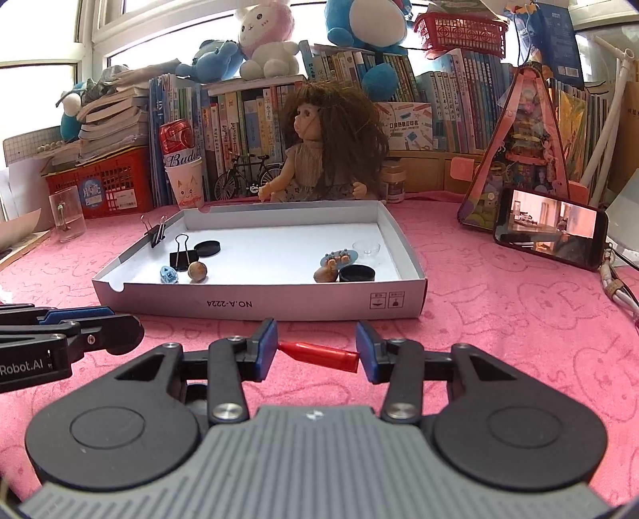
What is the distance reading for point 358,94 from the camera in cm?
42.2

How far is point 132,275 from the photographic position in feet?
0.95

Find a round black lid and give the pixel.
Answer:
[197, 400]

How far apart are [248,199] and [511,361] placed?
20.70 inches

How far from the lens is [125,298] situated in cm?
22.8

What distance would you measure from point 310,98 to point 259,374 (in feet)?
1.43

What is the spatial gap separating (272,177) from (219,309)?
0.41 meters

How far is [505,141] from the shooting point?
320 mm

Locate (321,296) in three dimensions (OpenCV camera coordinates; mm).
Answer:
(4, 31, 217)

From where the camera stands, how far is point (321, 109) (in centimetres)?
42.5

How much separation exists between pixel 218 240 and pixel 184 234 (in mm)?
66

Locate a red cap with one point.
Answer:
(320, 352)

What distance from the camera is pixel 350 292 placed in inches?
8.46

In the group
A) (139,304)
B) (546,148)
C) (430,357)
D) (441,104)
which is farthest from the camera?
(441,104)

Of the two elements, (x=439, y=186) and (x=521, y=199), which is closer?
(x=521, y=199)

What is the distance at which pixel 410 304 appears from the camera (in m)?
0.22

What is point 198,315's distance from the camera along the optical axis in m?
0.23

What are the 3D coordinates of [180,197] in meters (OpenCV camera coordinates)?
(-0.268, -0.111, 0.540)
